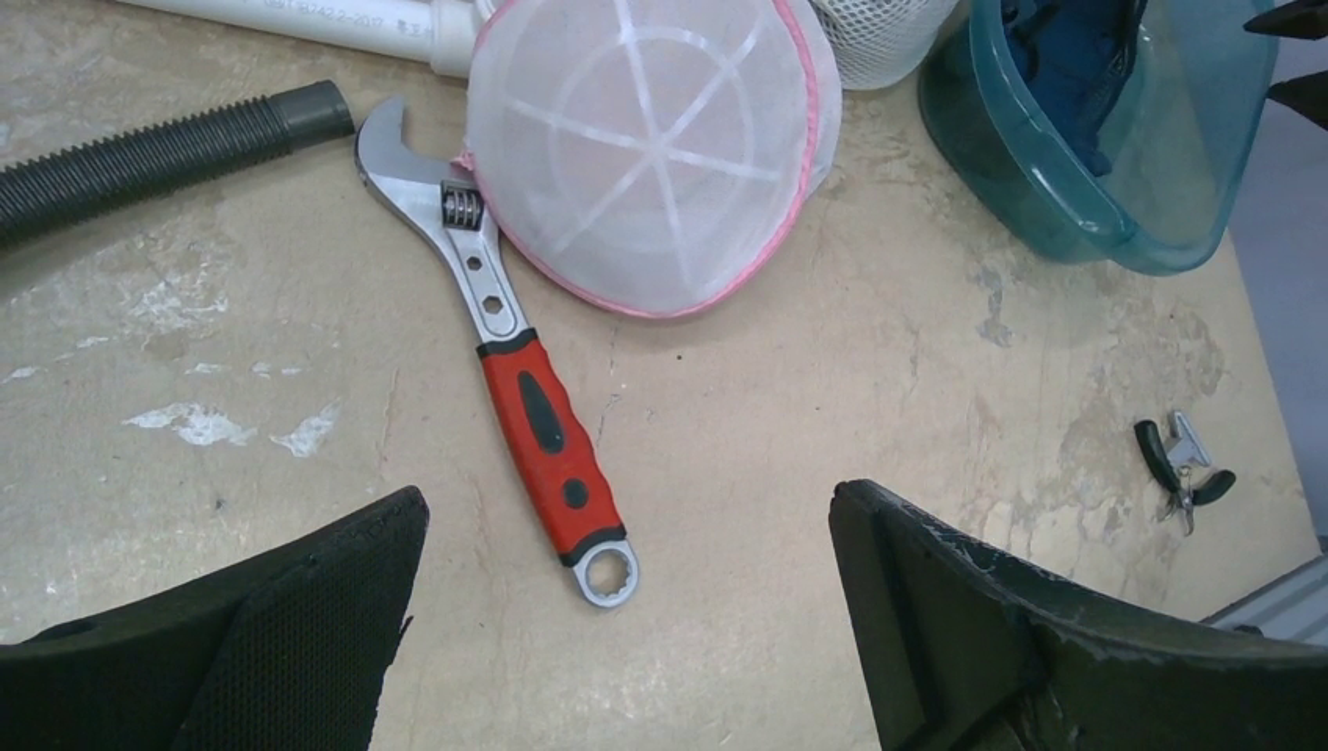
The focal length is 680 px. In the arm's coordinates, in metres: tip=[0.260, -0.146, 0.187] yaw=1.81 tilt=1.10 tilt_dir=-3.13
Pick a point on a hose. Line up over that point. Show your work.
Hose: at (61, 188)
Spot straight below the gripper: (492, 513)
Gap right in the picture ≈ -0.164 m
Gap up in the picture ≈ 0.111 m
Picture right, in the arm's axes = (cos(yaw), sin(yaw)) = (cos(1.81), sin(1.81)) = (-0.237, 0.972)
Picture up, in the arm's axes = (-sin(yaw), cos(yaw)) = (-0.972, -0.237)
Move = gap right × picture right + gap up × picture up = -0.164 × (-0.237, 0.972) + 0.111 × (-0.972, -0.237) = (-0.069, -0.186) m
Goal = tip + move = (0.260, -0.146) + (-0.069, -0.186) = (0.191, -0.332) m
Length of the move = √((-0.069)² + (-0.186)²) = 0.198 m
Already lined up (within 0.02 m)? 0.198 ≥ 0.02, so no
